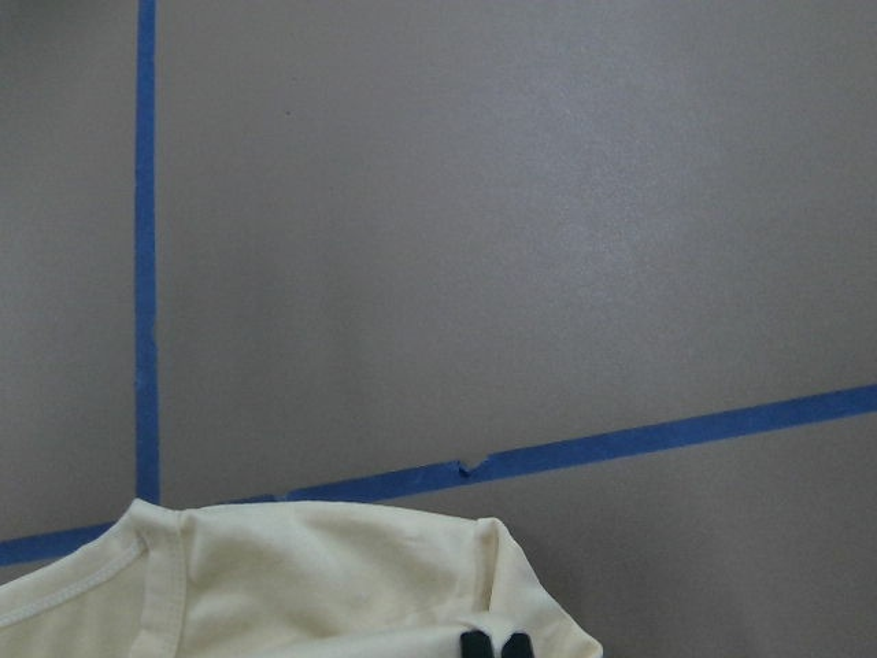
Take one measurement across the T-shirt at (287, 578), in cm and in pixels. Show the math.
Physical size ~ 20.3 cm
Edge pixels: (18, 578), (536, 578)
Apparent size = 536 - 18 = 518 px
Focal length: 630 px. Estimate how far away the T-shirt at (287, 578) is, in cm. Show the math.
Distance from the camera = focal length * physical size / apparent size = 630 * 20.3 / 518 = 24.7 cm
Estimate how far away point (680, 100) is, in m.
0.29
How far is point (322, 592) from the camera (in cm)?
23.2
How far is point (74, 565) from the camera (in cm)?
24.9
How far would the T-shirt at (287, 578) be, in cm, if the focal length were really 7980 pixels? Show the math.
Distance from the camera = focal length * physical size / apparent size = 7980 * 20.3 / 518 = 312.7 cm
